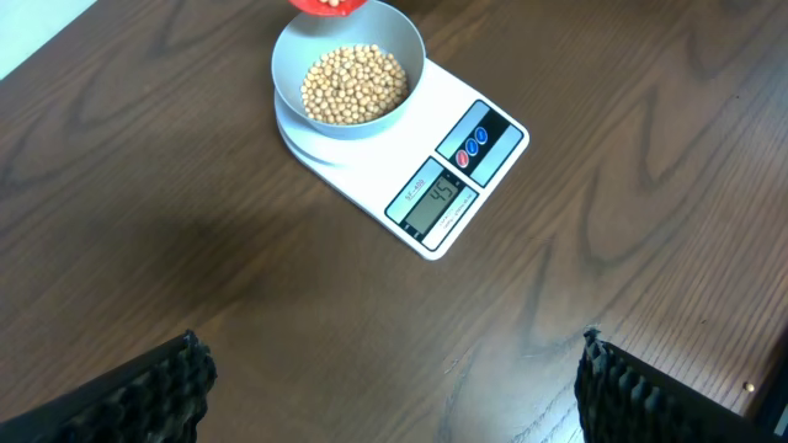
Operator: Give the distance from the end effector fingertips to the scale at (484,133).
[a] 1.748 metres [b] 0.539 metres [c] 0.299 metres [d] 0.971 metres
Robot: [c] 0.299 metres
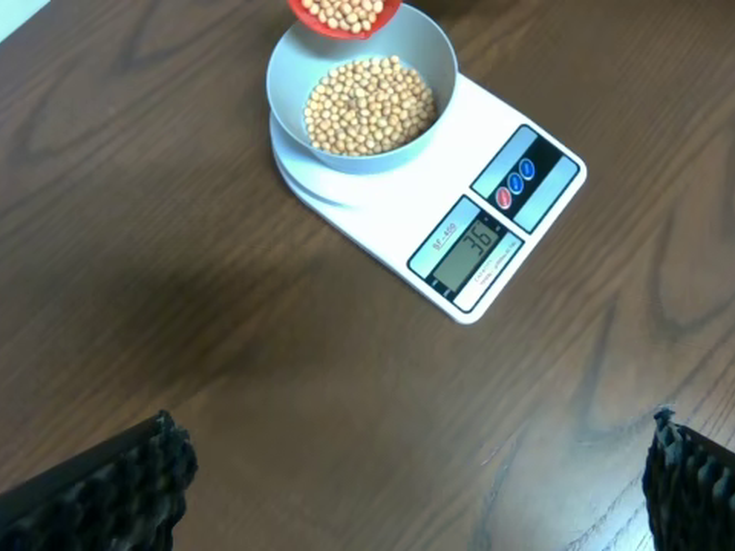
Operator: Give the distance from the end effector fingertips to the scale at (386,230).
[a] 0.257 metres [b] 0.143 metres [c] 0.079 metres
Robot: [a] 0.257 metres
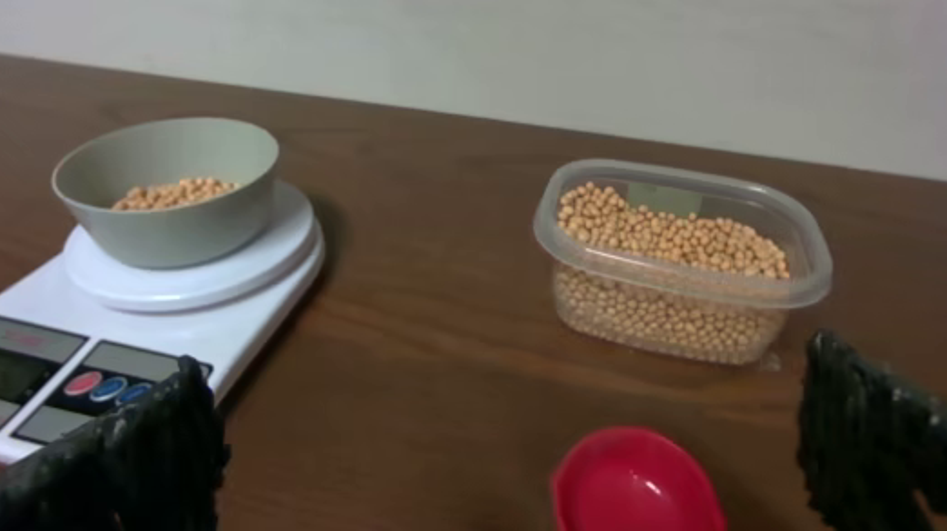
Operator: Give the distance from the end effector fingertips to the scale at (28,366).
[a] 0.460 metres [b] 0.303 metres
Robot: [b] 0.303 metres
